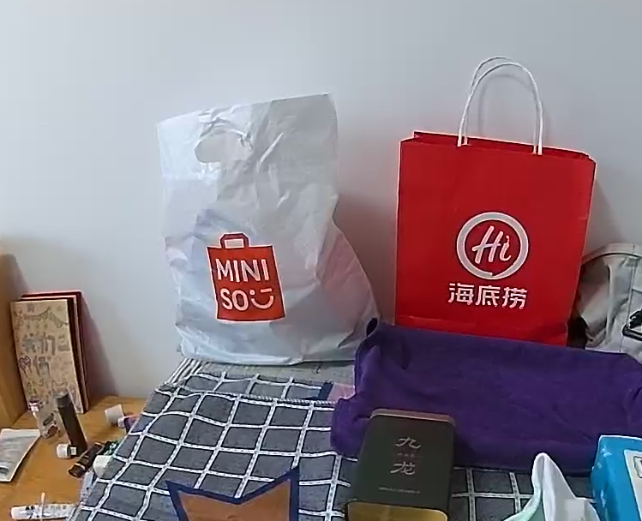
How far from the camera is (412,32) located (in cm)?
65.3

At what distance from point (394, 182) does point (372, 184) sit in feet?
0.100

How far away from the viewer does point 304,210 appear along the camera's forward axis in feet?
1.828

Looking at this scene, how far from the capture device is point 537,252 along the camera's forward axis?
592mm

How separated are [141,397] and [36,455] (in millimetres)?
232

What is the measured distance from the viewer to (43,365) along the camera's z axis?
87.1cm

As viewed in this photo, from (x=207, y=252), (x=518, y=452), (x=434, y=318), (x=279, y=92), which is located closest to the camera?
(x=518, y=452)

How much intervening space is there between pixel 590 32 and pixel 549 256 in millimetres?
327

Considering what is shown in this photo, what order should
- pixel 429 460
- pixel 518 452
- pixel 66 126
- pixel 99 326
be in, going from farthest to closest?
pixel 99 326 > pixel 66 126 > pixel 518 452 > pixel 429 460

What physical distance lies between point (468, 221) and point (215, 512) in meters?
0.417

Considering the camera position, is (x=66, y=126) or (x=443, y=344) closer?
(x=443, y=344)

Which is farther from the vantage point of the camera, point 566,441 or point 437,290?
point 437,290

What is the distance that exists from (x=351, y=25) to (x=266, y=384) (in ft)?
1.565

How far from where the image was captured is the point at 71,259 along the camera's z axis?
2.819 ft

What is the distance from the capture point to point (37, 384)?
0.879 m

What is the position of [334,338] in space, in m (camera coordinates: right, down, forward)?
(0.016, 0.093, 0.626)

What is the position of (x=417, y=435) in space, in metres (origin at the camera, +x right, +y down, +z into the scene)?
(0.080, 0.147, 0.420)

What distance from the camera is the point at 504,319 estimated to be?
0.628 m

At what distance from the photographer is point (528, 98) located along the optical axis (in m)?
0.651

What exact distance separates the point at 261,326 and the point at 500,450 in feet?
0.984

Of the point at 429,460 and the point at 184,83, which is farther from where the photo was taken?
the point at 184,83

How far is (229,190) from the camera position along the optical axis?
550 millimetres

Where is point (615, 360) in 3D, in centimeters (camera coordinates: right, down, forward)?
(37.0, 11.3, 58.3)
